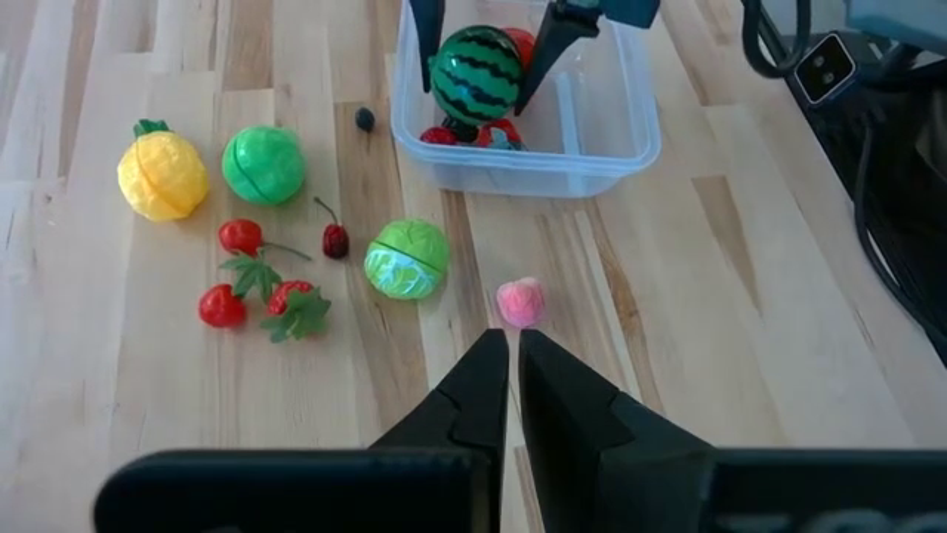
Tell me the sideways offset of the striped watermelon ball relative to the end effector. Use centimeters. Roughly is fine. Reply in plain English.
1 cm left, more or less.
After a 50 cm push forward along its pointing axis, is the end effector still shy of the striped watermelon ball?
no
Tell the distance of the fingers tips to the yellow fruit. Use centimeters. Roughly is fine. Reply in plain English.
28 cm.
wrist view, fingers at the striped watermelon ball, up or down? Reply in plain English.
Camera frame says up.
